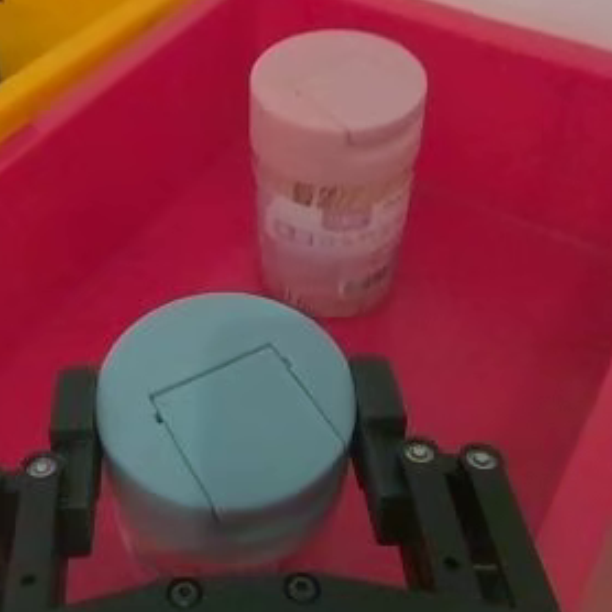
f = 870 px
the pale pink lidded jar overall length: 8.9 cm
required jaw opening for the pale pink lidded jar: 4.5 cm
the blue-grey lid depth from viewpoint: 16.1 cm
estimated depth of the pale pink lidded jar: 23.4 cm
